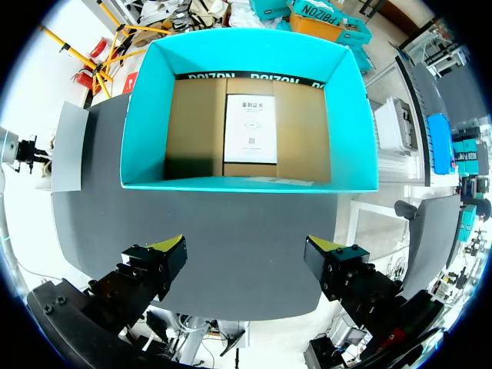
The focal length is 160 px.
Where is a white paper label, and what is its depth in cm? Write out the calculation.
Pixel: (250, 127)
Edges: (224, 129), (275, 129)
Span in pixels = 275 - 224 = 51 px
Actual span ~ 11.3 cm
Distance = focal length * actual span / span in pixels = 160 * 11.3 / 51 = 35.5 cm
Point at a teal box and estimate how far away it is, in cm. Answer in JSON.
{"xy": [146, 131], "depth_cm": 25.2}
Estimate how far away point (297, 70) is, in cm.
29.4
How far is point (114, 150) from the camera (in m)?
0.343
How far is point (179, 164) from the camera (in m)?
0.343
